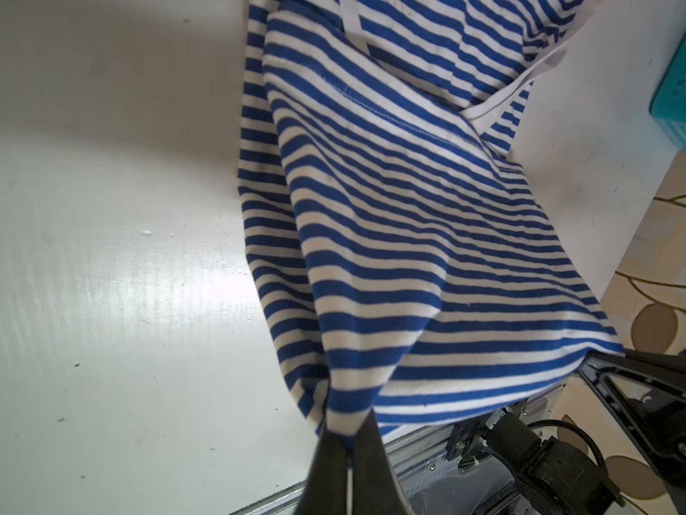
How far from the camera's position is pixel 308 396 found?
0.302ft

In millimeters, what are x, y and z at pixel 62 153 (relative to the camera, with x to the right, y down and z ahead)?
(-113, -39, 118)

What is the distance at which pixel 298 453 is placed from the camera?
10.35 inches

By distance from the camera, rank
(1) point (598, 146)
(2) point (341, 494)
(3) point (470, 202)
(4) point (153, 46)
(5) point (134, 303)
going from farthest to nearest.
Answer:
(1) point (598, 146)
(3) point (470, 202)
(5) point (134, 303)
(4) point (153, 46)
(2) point (341, 494)

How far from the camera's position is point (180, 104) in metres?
0.130

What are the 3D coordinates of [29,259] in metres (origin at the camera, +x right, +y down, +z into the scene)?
(-0.133, 0.001, 0.125)

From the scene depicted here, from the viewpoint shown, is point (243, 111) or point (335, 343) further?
point (243, 111)

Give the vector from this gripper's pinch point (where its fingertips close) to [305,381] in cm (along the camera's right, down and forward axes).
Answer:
(-1.5, -1.2, -0.1)

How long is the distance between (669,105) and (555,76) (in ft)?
0.717

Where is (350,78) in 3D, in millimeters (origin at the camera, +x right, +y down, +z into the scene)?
(4, -85, 146)

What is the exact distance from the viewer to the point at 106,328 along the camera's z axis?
15.0 cm

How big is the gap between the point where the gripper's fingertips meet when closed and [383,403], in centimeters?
1.7

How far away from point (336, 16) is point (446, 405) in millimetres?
174

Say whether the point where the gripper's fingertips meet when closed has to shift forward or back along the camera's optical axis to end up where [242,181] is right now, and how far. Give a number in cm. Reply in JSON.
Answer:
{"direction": "forward", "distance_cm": 5.2}

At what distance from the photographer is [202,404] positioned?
19.4 cm

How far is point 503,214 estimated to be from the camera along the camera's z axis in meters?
0.219

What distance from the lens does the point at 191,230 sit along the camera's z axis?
5.96 inches

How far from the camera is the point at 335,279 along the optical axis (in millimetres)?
94

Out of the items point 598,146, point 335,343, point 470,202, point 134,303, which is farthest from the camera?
point 598,146

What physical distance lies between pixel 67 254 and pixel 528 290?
0.249 meters

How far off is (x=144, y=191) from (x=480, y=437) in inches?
20.80

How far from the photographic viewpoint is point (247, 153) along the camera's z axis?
0.145 m

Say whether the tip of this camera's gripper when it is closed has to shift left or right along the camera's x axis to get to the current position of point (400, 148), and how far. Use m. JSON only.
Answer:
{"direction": "right", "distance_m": 0.033}

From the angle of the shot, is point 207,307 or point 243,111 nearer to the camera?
point 243,111

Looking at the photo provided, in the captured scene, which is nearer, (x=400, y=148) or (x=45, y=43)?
(x=45, y=43)

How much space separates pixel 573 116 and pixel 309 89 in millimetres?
284
